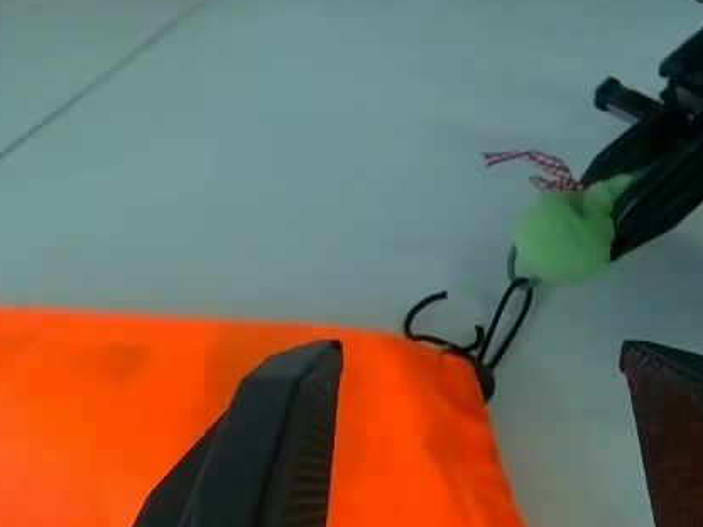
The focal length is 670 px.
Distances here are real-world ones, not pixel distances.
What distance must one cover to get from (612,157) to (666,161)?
21 millimetres

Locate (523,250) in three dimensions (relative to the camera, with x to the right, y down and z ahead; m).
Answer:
(0.057, -0.004, 0.218)

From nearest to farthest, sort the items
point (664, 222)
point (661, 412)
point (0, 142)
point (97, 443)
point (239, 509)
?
point (239, 509) < point (661, 412) < point (97, 443) < point (664, 222) < point (0, 142)

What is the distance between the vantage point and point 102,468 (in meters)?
0.164

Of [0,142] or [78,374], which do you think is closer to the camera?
[78,374]

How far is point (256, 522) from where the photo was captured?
0.062m

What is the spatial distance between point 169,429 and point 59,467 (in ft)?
0.086

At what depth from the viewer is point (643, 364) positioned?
9.4cm

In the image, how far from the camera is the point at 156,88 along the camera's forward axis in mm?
353

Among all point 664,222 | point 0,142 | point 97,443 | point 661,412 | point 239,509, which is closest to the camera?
point 239,509

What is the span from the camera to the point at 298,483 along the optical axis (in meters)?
0.073

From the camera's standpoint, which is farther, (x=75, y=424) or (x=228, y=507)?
(x=75, y=424)

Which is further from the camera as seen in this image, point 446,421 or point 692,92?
point 692,92

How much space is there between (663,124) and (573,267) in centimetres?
7.3

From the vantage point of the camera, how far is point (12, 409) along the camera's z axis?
0.574 ft

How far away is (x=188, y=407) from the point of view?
177mm

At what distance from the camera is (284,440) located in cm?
7.1

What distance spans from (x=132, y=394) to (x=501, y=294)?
135 millimetres

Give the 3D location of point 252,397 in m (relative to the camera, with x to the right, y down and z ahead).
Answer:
(-0.011, 0.016, 0.078)

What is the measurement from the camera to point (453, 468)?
169 millimetres

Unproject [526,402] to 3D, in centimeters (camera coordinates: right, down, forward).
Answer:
(5.7, 4.6, 21.3)

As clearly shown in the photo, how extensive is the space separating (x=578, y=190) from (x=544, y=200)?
15mm

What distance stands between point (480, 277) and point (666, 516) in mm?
175
